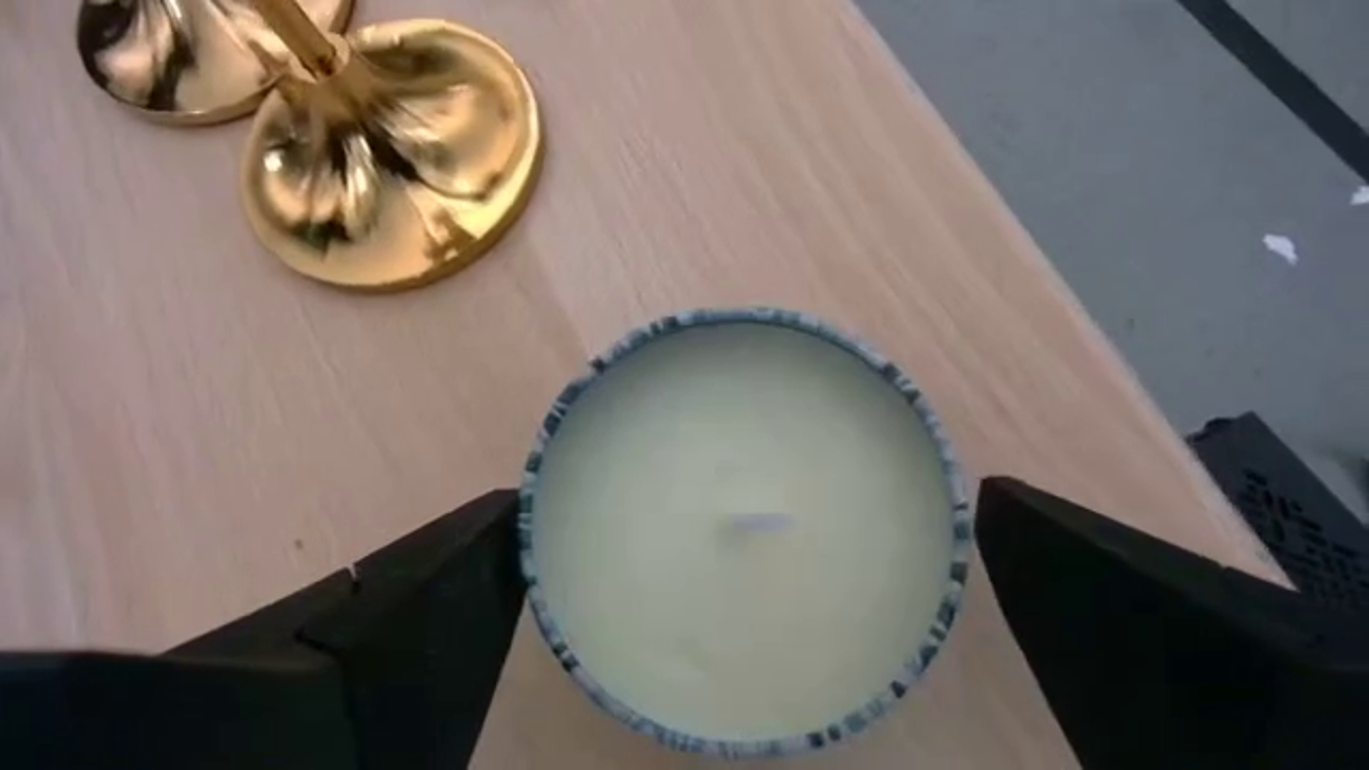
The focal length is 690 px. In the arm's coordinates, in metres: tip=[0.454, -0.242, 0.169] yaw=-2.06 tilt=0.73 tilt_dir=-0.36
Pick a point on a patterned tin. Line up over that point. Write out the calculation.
Patterned tin: at (736, 525)
Going straight down, the gripper lands at: (755, 507)
Gap right in the picture ≈ -0.002 m
Gap up in the picture ≈ -0.005 m
Picture right, in the arm's axes = (cos(yaw), sin(yaw)) = (cos(-2.06), sin(-2.06)) = (-0.470, -0.883)
Picture up, in the arm's axes = (-sin(yaw), cos(yaw)) = (0.883, -0.470)
Move = gap right · picture right + gap up · picture up = -0.002 · (-0.470, -0.883) + (-0.005) · (0.883, -0.470) = (-0.003, 0.004) m
Goal = tip + move = (0.454, -0.242) + (-0.003, 0.004) = (0.451, -0.238) m
Length of the move = √((-0.003)² + 0.004²) = 0.005 m
Lined up to begin with (within 0.02 m)? 0.005 < 0.02, so yes
